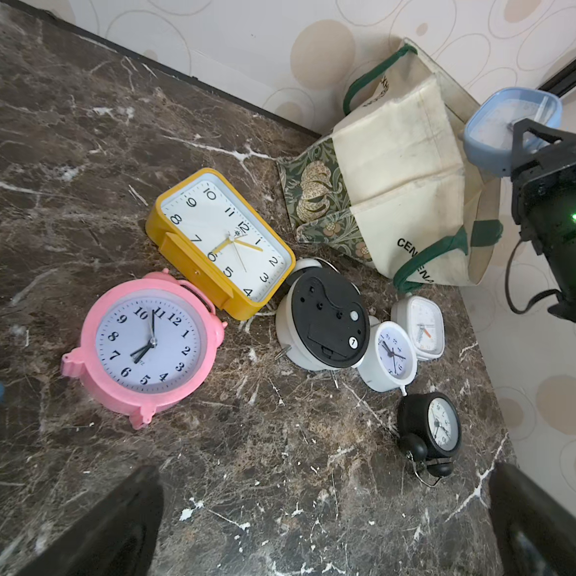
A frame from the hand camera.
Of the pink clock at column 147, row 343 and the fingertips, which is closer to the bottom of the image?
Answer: the fingertips
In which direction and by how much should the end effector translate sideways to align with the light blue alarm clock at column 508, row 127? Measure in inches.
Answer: right 8.2 inches
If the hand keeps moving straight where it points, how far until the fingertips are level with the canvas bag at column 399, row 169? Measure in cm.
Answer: 38.5 centimeters
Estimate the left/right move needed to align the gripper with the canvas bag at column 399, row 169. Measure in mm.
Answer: right 95 millimeters
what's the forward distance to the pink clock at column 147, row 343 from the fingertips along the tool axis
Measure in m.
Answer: 0.175 meters
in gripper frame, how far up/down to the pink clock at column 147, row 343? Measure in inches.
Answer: down 3.0 inches
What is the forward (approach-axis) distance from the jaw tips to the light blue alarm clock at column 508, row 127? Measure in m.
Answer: 0.357 meters
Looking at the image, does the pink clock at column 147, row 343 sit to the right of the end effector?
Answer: nope
